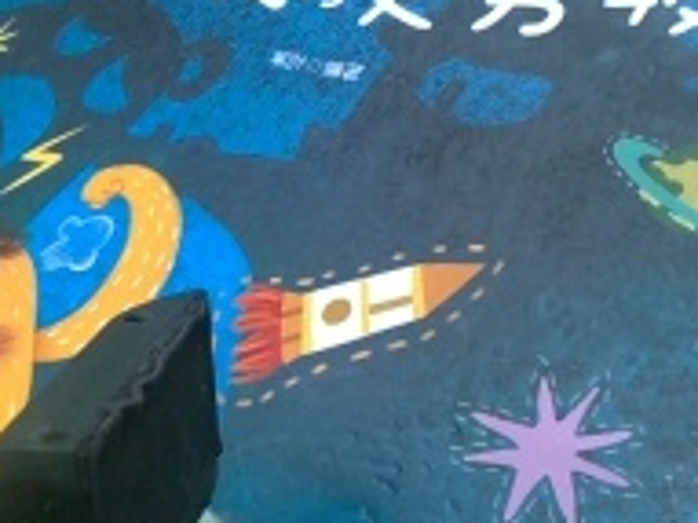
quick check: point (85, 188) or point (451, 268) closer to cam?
Point (451, 268).
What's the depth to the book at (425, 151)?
14.3 centimeters.
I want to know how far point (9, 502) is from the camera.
6.7 centimeters.
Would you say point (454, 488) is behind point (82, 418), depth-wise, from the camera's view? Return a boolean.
True
